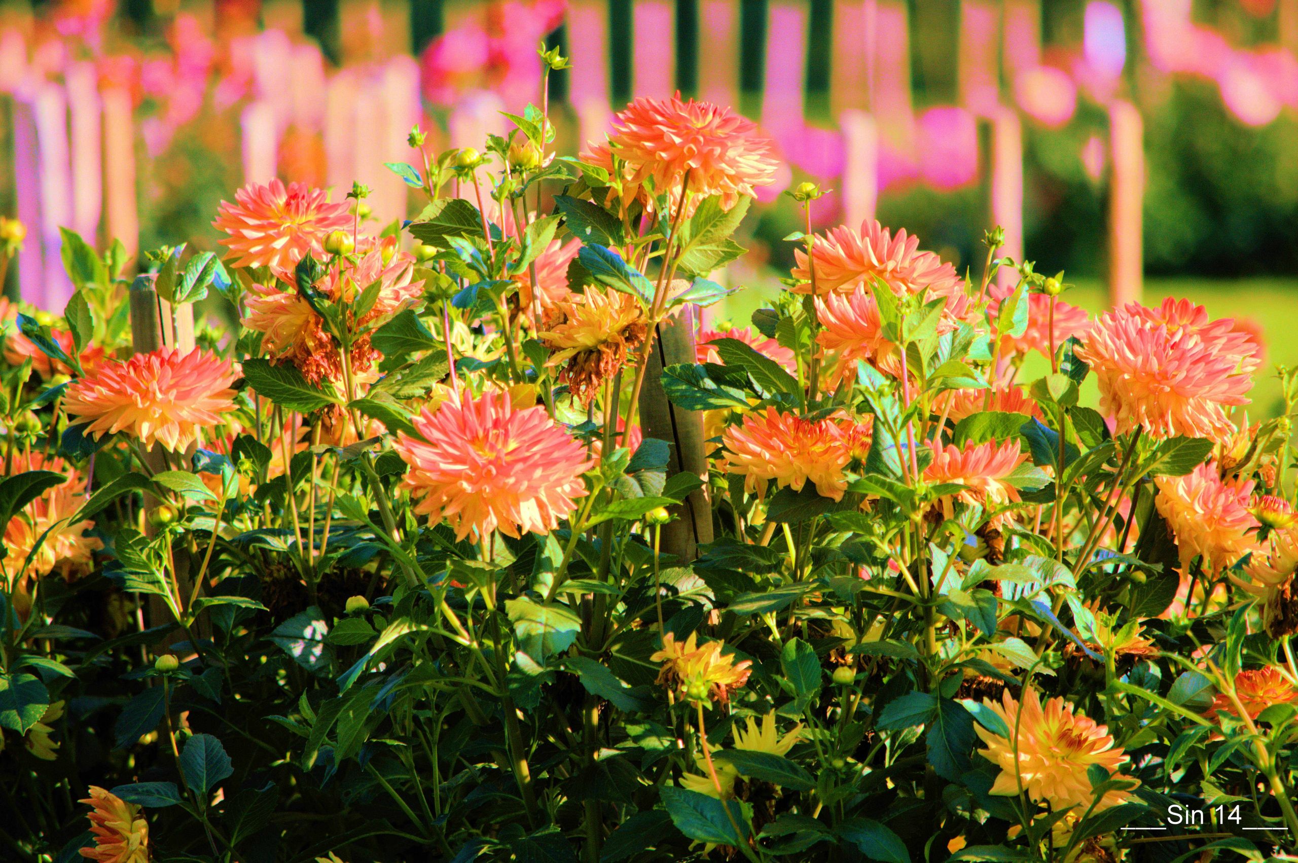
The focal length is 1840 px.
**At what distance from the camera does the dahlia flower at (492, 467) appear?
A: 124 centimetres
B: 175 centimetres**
A

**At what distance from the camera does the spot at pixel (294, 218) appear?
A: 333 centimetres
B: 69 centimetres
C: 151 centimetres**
C

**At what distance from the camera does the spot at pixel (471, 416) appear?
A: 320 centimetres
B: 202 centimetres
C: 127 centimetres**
C

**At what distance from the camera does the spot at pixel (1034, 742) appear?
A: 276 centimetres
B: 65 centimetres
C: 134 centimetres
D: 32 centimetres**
C

